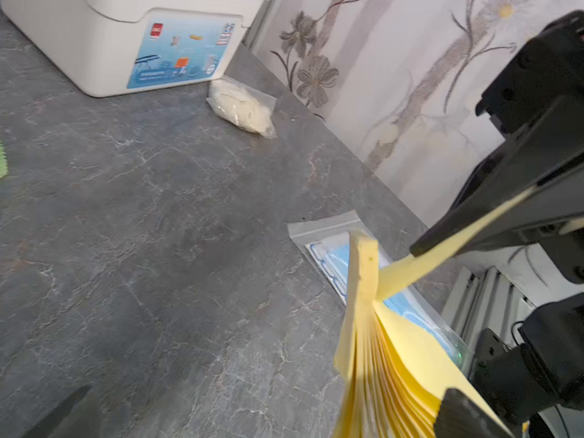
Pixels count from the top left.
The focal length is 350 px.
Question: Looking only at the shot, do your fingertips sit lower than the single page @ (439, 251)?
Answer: yes

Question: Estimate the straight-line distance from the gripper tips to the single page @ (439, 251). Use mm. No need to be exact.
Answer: 97 mm

